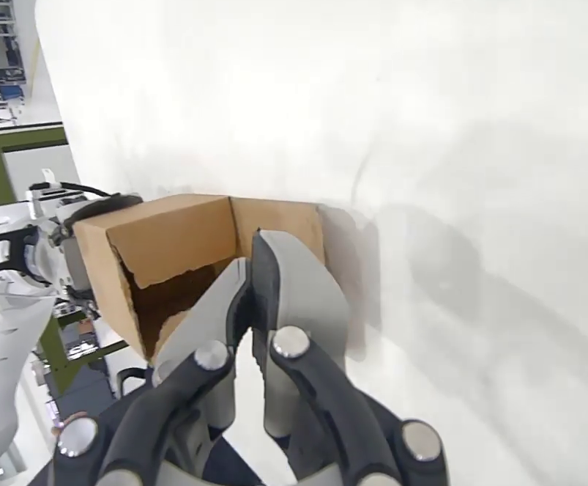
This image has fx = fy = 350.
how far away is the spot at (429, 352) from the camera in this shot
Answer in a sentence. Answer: It's roughly 137 mm from the lens.
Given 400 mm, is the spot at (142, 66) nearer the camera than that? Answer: Yes
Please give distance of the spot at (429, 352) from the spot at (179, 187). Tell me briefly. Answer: Somewhere around 227 mm.
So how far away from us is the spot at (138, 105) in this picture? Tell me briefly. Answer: Around 301 mm.
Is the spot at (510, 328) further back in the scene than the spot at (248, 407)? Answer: No
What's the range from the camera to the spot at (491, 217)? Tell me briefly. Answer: 105 mm, roughly.
